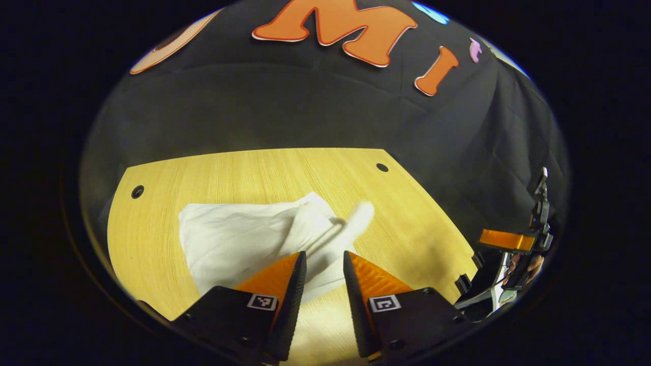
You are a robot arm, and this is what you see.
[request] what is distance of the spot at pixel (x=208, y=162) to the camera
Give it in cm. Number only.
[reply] 41.2
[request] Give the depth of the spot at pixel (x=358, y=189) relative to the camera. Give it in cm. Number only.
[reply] 50.3
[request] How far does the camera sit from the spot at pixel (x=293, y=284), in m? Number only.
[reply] 0.088
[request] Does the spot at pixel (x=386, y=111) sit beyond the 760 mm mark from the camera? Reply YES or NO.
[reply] NO.
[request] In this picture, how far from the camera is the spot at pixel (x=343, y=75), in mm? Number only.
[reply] 361
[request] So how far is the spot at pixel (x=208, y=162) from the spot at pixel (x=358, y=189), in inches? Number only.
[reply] 19.3
